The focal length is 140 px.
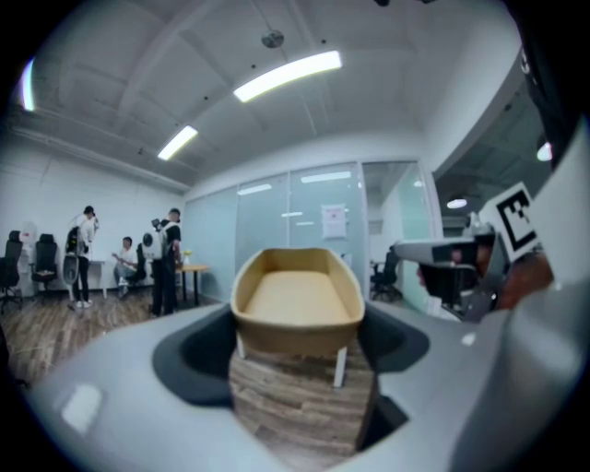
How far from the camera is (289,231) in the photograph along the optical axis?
202.4cm

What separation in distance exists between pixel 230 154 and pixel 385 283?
14.336 feet

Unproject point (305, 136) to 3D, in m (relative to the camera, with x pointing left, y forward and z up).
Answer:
(-0.169, 2.095, 1.730)

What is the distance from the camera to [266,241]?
2.146 meters

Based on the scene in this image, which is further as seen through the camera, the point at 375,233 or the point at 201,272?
the point at 201,272

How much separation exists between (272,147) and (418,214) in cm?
262.4

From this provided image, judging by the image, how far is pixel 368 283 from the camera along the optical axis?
5.268 ft

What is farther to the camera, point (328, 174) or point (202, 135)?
point (202, 135)

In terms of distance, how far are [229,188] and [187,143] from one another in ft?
5.522

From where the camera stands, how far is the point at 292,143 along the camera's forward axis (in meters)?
2.165

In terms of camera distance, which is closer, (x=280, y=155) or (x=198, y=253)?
(x=280, y=155)

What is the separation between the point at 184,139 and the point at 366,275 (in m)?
3.341

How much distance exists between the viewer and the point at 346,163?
5.995 feet

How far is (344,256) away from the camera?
1.560 meters

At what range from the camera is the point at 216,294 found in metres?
2.489

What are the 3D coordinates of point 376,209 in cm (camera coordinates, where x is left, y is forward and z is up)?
(-117.2, 183.6, 39.5)

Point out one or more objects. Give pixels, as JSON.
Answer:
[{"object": "container", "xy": [297, 300]}]

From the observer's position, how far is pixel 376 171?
5.708 ft
